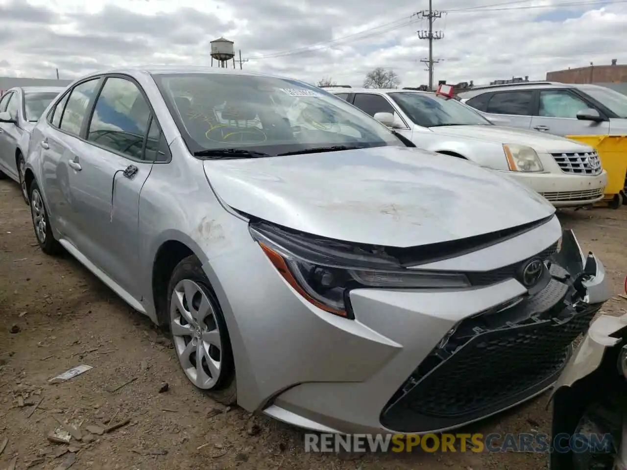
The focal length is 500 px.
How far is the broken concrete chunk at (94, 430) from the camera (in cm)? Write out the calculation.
Opposite edges: (85, 427), (104, 431)
Real size ≈ 8.3 cm
Apparent size = √((104 - 85)² + (431 - 427)²) = 19 px
Depth = focal length × real size / apparent size = 500 × 8.3 / 19 = 218.4 cm
